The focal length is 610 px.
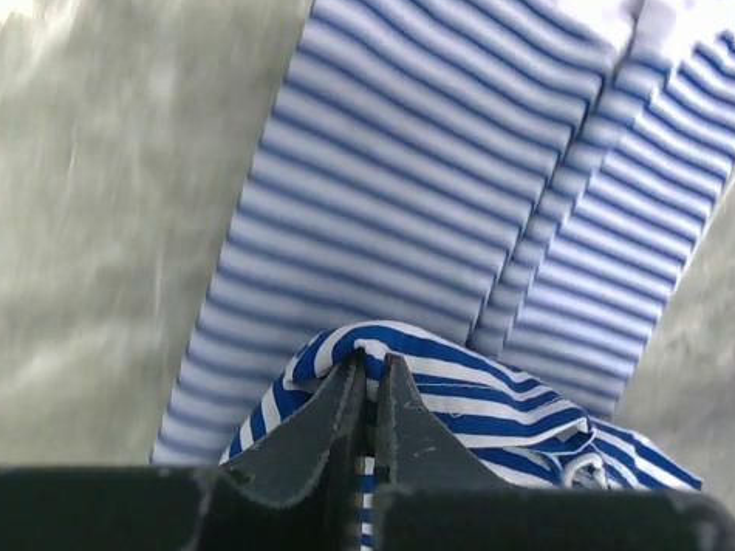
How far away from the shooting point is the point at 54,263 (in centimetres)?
17.2

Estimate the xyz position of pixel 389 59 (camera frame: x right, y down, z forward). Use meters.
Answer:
(0.007, -0.067, 0.191)

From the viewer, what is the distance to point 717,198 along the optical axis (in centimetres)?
27.3

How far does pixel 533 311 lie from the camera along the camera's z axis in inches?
9.58

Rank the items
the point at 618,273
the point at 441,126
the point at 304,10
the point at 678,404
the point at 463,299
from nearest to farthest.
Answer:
the point at 304,10
the point at 441,126
the point at 463,299
the point at 618,273
the point at 678,404

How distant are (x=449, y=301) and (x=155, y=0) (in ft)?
0.435

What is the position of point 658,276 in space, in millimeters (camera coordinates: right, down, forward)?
(129, 0, 261)

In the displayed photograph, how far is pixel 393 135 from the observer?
0.653 feet

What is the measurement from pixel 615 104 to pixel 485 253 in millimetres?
73

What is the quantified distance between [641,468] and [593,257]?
86 mm

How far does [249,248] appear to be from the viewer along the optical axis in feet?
0.627

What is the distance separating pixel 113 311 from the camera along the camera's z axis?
18.2 centimetres

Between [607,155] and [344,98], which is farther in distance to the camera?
[607,155]

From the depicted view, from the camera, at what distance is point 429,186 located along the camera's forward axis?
210 mm

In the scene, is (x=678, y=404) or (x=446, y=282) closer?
(x=446, y=282)

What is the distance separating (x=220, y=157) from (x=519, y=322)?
0.430 ft

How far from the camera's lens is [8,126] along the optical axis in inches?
6.25

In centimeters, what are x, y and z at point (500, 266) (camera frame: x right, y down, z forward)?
(5.1, -0.3, 22.9)

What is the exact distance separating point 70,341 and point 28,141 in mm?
57

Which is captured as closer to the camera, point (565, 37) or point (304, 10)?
point (304, 10)

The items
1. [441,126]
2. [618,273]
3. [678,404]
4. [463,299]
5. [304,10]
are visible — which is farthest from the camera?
[678,404]

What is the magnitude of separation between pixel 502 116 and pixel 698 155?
102mm

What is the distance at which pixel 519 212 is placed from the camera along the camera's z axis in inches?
8.79
